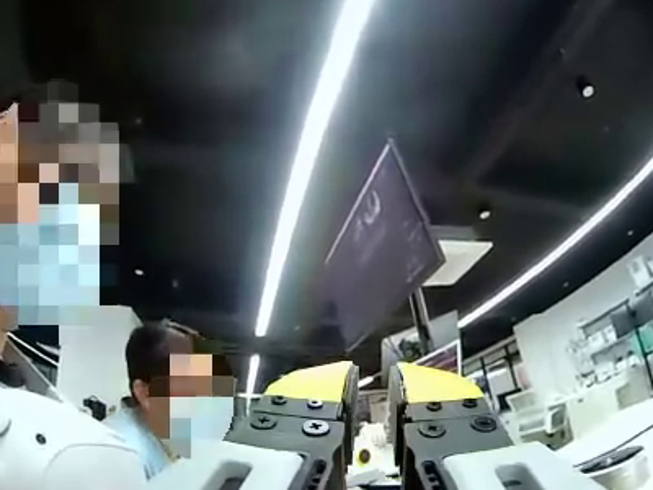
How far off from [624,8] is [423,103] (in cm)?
175.1

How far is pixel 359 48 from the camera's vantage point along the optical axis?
1.808m

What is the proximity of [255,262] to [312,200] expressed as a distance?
111.0cm

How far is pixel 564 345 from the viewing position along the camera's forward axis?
14.042ft

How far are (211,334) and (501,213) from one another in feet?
14.426

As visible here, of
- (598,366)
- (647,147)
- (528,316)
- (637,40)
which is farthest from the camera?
(528,316)

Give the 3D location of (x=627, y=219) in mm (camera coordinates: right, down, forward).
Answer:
(3890, -215, 3218)

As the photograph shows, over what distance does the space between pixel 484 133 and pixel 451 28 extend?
0.906 m

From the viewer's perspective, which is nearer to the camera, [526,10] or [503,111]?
[526,10]

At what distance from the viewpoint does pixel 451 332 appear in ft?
6.290

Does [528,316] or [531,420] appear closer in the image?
[531,420]

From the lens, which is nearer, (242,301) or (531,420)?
(531,420)

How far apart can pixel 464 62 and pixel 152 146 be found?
231.7 centimetres

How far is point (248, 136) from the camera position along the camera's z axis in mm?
2341

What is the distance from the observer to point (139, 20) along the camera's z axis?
1.532 metres

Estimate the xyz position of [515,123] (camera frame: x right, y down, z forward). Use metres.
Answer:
(1.411, -0.905, 2.199)

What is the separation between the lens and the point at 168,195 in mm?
2766

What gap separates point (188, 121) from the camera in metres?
2.192

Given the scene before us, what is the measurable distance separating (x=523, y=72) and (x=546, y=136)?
0.687 meters

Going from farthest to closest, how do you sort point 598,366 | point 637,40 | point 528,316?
1. point 528,316
2. point 598,366
3. point 637,40

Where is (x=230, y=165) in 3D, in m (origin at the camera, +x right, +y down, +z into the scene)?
(-0.750, -0.593, 2.552)

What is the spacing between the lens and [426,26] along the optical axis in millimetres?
1666

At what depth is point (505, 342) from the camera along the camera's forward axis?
519.2cm
